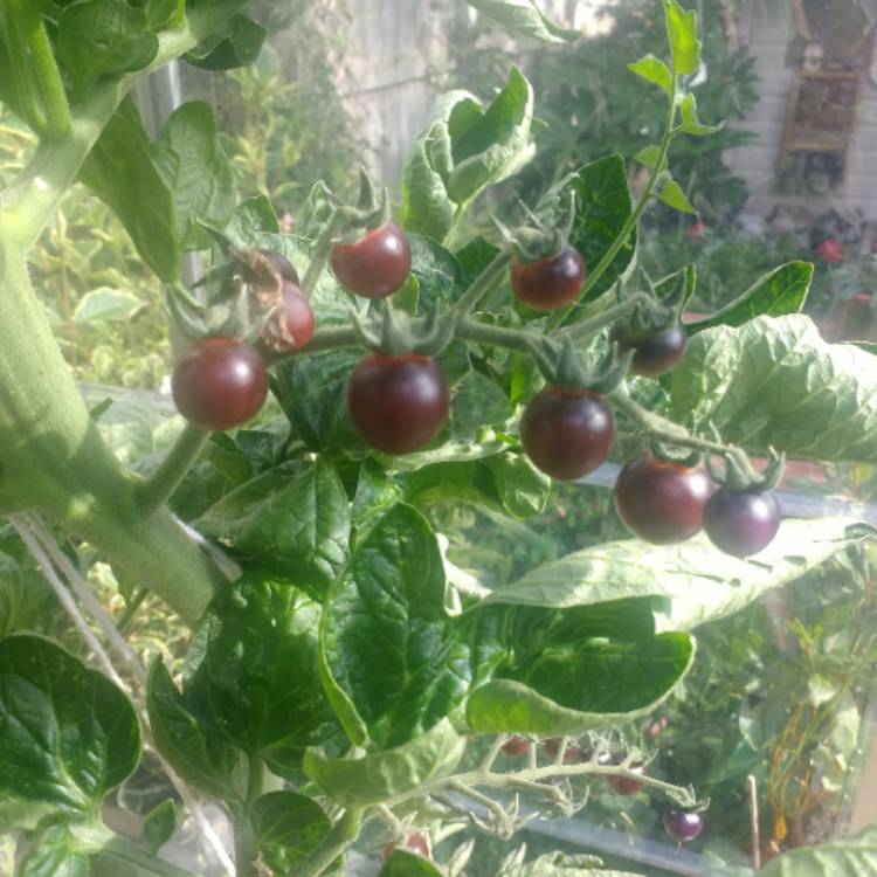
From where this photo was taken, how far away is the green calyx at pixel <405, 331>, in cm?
32.9 cm.
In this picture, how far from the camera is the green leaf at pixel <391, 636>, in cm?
39.9 cm.
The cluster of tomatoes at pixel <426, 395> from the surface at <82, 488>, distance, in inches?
5.4 in.
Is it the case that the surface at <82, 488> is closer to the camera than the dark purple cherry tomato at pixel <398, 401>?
No.
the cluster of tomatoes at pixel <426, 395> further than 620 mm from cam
No.
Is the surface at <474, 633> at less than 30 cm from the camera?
No.
